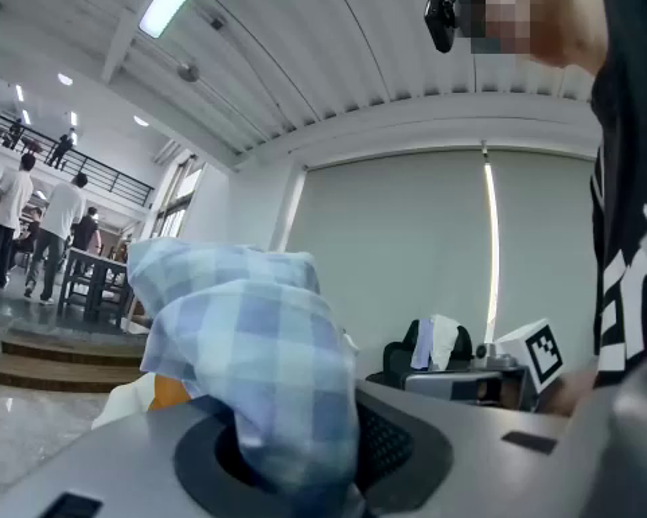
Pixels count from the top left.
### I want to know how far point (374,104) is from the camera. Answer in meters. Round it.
1.66

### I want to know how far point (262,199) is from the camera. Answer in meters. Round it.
2.17

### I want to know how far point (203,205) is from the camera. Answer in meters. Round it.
2.92

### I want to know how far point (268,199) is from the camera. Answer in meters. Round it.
2.12

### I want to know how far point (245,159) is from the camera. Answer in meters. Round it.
2.47

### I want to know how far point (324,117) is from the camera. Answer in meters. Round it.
1.89

